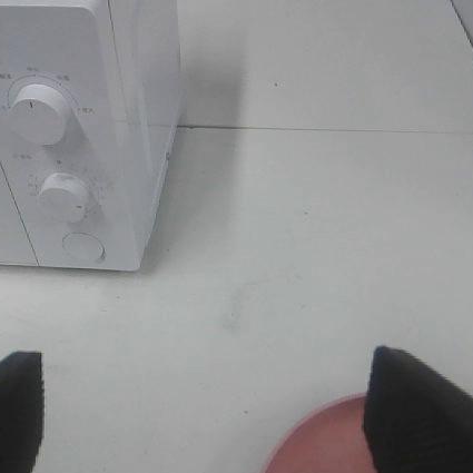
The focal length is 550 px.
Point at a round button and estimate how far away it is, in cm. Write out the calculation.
Position in the image: (40, 111)
Edges: (29, 139), (51, 88)
Apparent span = √((51 - 29)² + (139 - 88)²) = 56 px
Physical span ≈ 3.8 cm
Distance from the camera = focal length · physical span / apparent span = 550 · 3.8 / 56 = 37.3 cm
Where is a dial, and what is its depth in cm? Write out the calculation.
Position in the image: (67, 197)
Edges: (46, 179), (85, 214)
Apparent span = √((85 - 46)² + (214 - 179)²) = 52 px
Physical span ≈ 3.8 cm
Distance from the camera = focal length · physical span / apparent span = 550 · 3.8 / 52 = 40.2 cm
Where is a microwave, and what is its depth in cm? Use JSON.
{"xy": [12, 125], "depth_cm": 37.3}
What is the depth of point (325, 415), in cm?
38.4
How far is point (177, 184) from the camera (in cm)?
60.1
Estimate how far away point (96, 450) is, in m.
0.401
